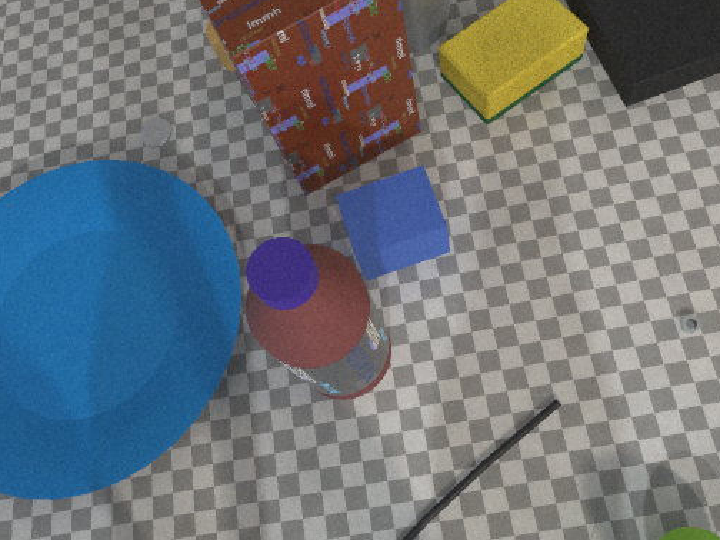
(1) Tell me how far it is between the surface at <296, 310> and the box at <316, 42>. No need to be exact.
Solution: 147 mm
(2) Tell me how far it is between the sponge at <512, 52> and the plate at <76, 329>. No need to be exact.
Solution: 352 mm
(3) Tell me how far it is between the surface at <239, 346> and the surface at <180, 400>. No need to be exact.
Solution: 51 mm
